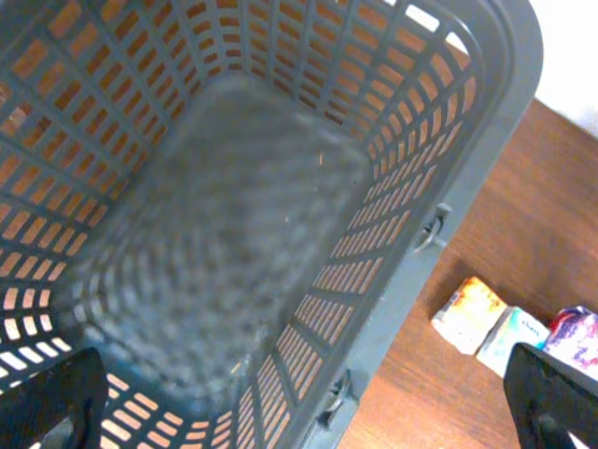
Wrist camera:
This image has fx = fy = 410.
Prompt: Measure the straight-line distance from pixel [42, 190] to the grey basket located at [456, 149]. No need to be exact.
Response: Around 34 cm

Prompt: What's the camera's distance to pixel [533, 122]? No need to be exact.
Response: Around 54 cm

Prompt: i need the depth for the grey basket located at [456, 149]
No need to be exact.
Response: Around 24 cm

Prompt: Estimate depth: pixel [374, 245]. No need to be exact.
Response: Around 30 cm

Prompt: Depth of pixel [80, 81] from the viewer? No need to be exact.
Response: Around 32 cm

